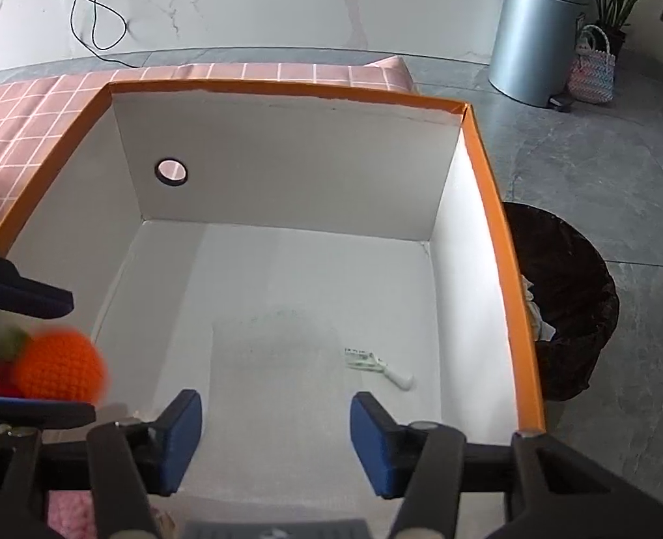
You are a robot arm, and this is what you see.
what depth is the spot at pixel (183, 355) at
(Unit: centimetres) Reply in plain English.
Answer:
27.2 cm or so.
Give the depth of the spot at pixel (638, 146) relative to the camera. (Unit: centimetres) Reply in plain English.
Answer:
Approximately 127.7 cm.
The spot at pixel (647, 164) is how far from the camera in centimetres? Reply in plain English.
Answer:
121.4 cm, roughly.
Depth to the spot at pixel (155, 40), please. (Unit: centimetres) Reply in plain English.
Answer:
140.7 cm, roughly.
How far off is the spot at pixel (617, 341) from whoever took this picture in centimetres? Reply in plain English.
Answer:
It's roughly 81.4 cm from the lens.
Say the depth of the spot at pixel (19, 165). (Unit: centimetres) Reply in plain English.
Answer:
Estimated at 38.8 cm.
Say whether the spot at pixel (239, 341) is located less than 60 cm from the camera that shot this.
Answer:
yep
